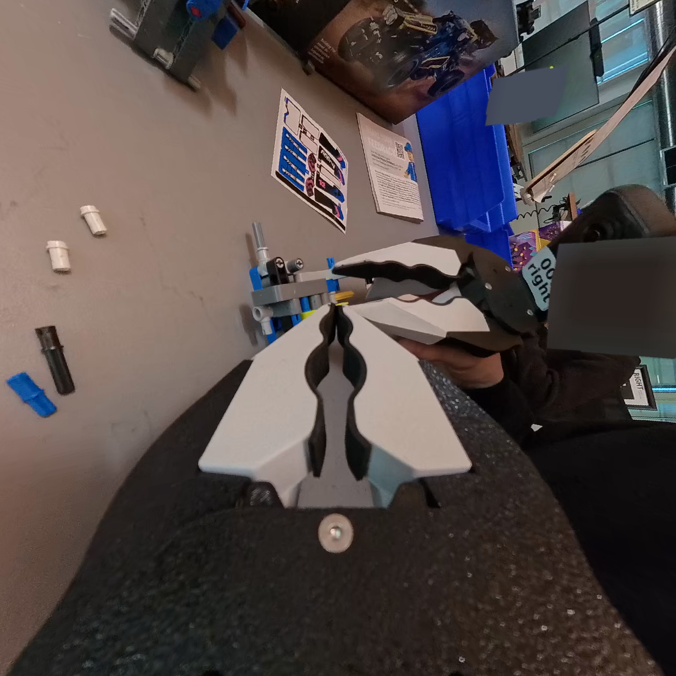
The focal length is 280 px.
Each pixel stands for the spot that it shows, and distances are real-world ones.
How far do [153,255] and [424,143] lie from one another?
48.6 cm

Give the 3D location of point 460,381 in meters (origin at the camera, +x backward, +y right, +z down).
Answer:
(-0.247, 0.107, 0.038)

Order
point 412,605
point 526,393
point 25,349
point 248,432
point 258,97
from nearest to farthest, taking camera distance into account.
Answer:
point 412,605, point 248,432, point 25,349, point 258,97, point 526,393

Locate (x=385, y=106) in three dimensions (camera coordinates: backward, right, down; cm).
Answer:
(-32.5, 5.4, -26.6)

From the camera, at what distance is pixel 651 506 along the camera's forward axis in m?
0.209

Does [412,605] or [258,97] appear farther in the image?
[258,97]

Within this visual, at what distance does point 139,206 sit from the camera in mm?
128

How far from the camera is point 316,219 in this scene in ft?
0.747

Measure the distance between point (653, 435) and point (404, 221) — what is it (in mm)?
334

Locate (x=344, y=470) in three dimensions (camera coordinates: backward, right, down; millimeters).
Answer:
(-217, 5, 102)

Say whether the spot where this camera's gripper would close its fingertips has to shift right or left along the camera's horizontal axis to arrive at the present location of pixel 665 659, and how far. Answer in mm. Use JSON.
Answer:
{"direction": "right", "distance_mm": 183}

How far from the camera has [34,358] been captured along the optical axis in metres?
0.097

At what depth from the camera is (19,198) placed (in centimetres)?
9.9

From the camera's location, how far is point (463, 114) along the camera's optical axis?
41.5 cm

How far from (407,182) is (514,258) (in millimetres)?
467

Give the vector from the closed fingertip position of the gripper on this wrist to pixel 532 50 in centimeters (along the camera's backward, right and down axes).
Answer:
(-461.9, 327.3, -482.8)

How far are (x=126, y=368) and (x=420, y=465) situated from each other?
0.120 metres

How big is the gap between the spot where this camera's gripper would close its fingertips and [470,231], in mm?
469

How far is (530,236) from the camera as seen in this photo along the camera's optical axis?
66.5 cm

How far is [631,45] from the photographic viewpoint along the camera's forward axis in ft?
15.486

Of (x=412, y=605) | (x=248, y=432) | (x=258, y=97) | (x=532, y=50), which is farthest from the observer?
(x=532, y=50)

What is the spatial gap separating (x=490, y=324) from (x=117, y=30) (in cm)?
25.1

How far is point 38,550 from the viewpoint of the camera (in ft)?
0.304

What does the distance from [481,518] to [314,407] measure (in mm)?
45

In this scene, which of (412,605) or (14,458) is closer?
(412,605)

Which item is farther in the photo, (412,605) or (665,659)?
(665,659)

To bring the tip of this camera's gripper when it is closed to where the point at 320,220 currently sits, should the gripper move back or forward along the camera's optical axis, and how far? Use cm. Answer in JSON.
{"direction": "forward", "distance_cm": 7.9}
